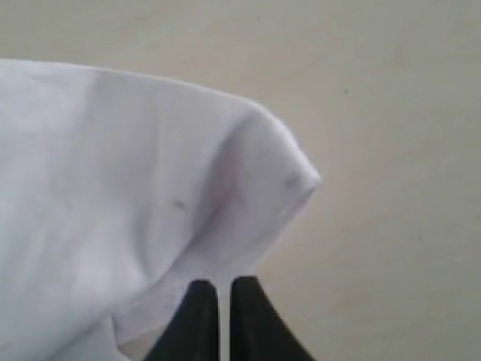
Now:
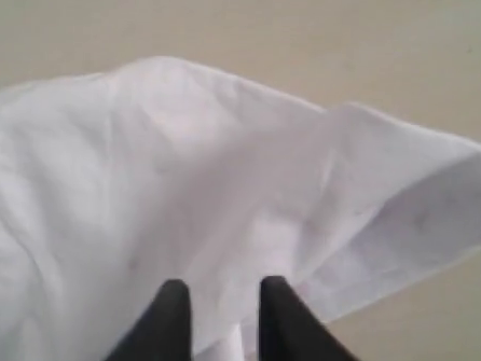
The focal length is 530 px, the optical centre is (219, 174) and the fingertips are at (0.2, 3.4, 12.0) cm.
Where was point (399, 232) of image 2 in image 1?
[229, 216]
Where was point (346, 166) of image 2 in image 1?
[156, 141]
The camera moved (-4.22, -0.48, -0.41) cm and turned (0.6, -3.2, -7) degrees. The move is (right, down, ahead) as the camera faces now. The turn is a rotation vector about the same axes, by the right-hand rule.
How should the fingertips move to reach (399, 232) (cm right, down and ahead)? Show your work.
Same point in image 1: (229, 216)
Lens distortion: small
With the camera's turn undone = (229, 216) rotated by (-0.6, 3.2, 7) degrees = (253, 224)
Parallax in x = 253 - 399 = -146 px
Pixels from centre = 253 - 219 = 34 px
Depth = (focal length * move right - pixels from centre * move ahead) / parallax = (530 * (-4.22) - 34 * (-0.41)) / (-146) = (-2236.6 - (-13.94)) / (-146) = -2222.66 / (-146) = 15.2 cm
Right of the camera = (x - centre x) * depth / focal length = (399 - 219) * 15.2 / 530 = 5.2 cm
Down from the camera = (y - centre y) * depth / focal length = (232 - 174) * 15.2 / 530 = 1.7 cm
Offset = (right, down, depth) - fingertips = (5.2, 1.7, 15.2) - (0.2, 3.4, 12.0) = (5.0, -1.7, 3.2) cm
Is that point where the fingertips would close? no
